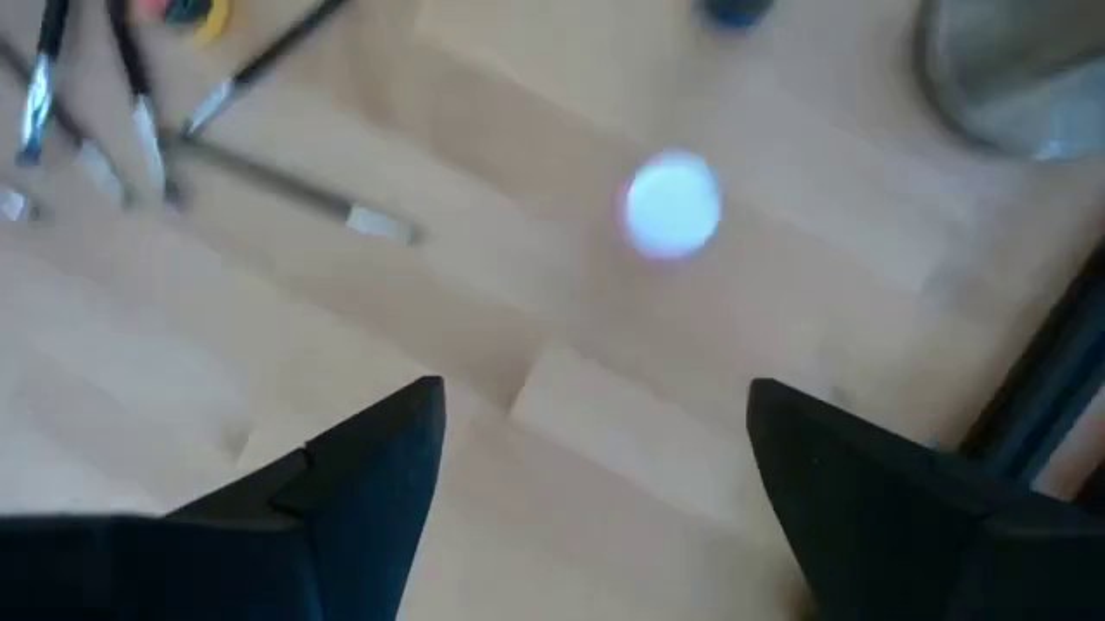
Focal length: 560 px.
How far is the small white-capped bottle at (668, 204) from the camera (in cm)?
15.4
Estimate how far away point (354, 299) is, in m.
0.28
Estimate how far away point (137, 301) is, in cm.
28.9
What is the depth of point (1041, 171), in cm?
23.6
